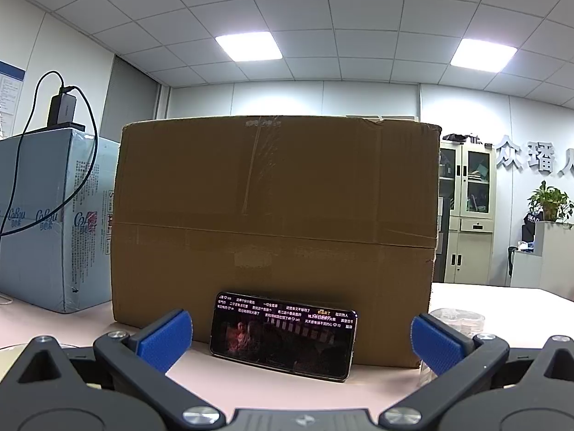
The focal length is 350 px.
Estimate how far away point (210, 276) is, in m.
0.394
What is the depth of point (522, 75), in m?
2.913
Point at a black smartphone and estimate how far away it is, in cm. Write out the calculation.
Location: (297, 339)
Endpoints: (277, 370), (288, 302)
Span in pixels = √((288 - 277)² + (370 - 302)²) = 69 px
Physical span ≈ 7.4 cm
Depth = focal length · physical span / span in pixels = 350 · 7.4 / 69 = 37.5 cm
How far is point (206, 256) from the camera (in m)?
0.393
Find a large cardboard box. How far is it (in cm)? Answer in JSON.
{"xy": [320, 211], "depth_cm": 37.1}
